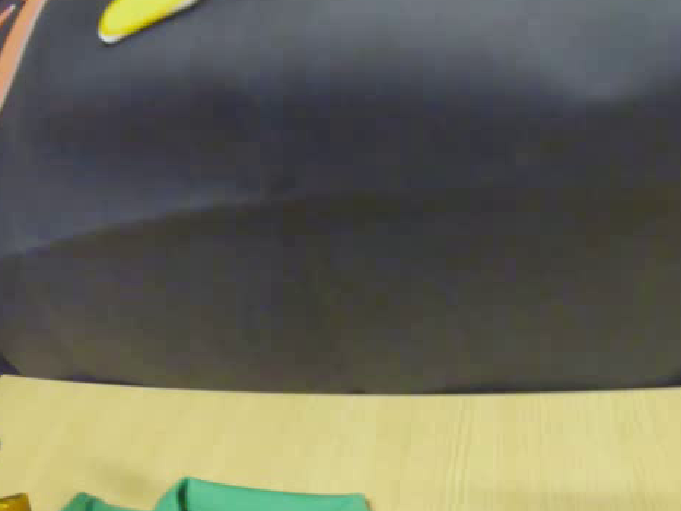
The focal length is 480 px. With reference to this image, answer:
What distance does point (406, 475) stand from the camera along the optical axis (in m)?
0.28

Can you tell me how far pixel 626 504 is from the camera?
19.8cm

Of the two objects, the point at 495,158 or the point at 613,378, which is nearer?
the point at 495,158

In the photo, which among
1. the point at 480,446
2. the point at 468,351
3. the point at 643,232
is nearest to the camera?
the point at 643,232

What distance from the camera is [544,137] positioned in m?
0.23

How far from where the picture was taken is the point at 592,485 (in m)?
0.22

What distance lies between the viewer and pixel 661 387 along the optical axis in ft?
0.94

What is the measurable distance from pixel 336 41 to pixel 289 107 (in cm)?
5.1

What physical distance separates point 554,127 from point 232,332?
0.29 metres

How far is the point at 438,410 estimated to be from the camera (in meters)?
0.33

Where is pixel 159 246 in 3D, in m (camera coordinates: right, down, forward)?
(-0.146, -0.016, 0.349)

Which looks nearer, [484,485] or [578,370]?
[484,485]

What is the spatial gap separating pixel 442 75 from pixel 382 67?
1.35 inches

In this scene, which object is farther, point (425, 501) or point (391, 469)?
point (391, 469)

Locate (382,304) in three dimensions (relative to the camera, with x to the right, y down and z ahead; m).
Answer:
(0.029, 0.038, 0.319)

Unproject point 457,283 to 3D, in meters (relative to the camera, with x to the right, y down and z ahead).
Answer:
(0.075, 0.021, 0.295)

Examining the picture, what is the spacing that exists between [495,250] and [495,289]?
3.3 centimetres

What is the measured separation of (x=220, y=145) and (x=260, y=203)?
54 mm

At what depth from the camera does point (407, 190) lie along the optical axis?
27.4 centimetres

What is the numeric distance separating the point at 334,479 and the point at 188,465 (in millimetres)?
134

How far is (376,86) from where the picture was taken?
0.828 ft

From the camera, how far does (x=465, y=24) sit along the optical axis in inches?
8.81

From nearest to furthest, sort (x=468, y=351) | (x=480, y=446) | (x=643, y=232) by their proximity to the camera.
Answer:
(x=643, y=232), (x=480, y=446), (x=468, y=351)
